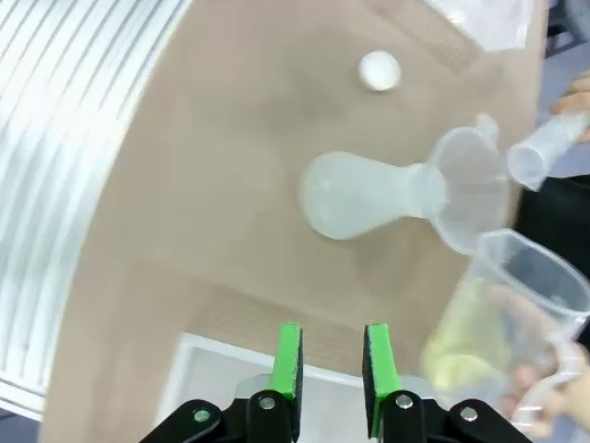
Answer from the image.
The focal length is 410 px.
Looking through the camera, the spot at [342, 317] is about 0.503m away.
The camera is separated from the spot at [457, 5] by 0.544m.
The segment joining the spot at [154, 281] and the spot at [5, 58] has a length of 0.400m.
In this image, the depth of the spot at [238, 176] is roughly 0.452m.
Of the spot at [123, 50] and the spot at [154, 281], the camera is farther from the spot at [123, 50].
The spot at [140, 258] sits 0.407m from the camera.
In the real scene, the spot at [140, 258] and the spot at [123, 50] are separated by 0.316m, point to point.
